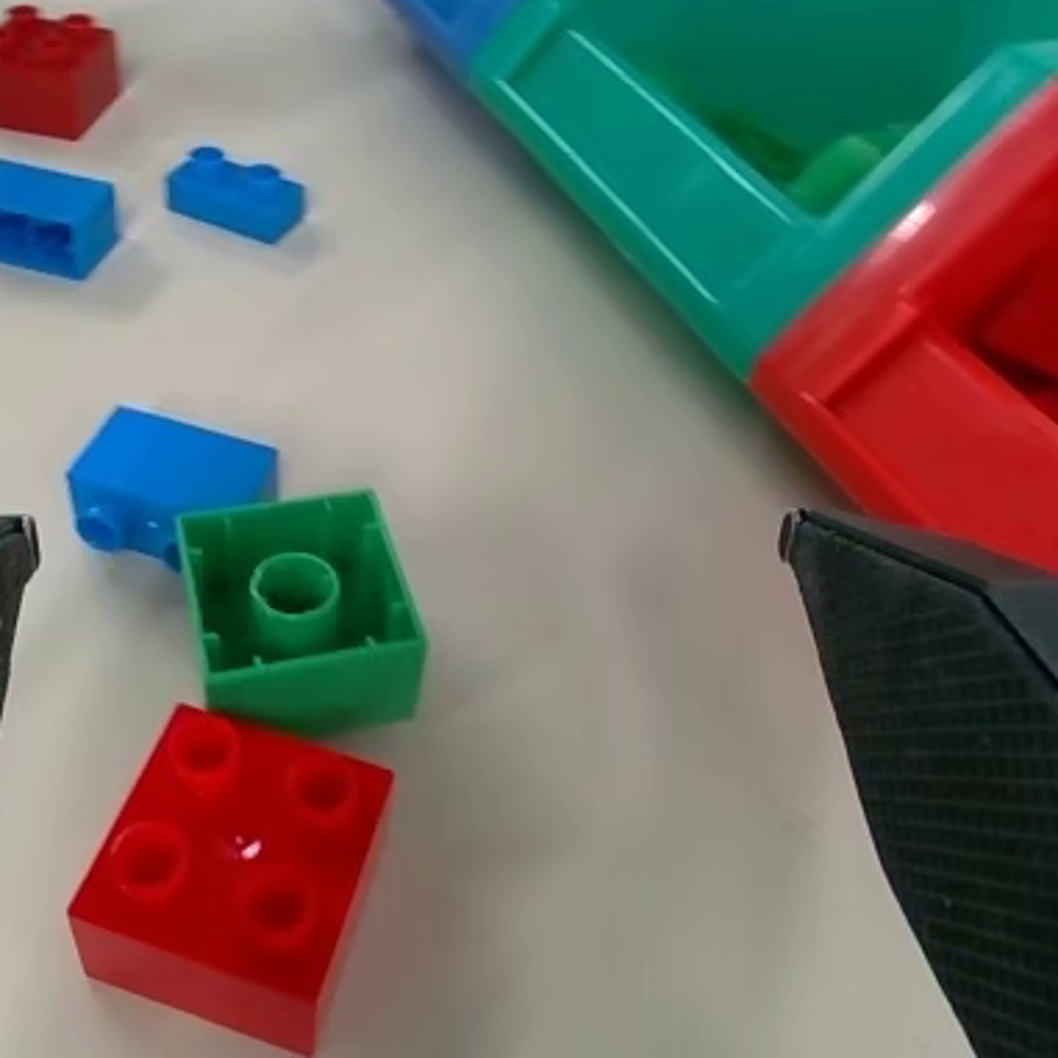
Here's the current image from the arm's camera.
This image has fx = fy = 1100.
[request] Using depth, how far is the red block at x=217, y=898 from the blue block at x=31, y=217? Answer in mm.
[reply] 165
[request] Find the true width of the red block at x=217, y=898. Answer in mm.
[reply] 31
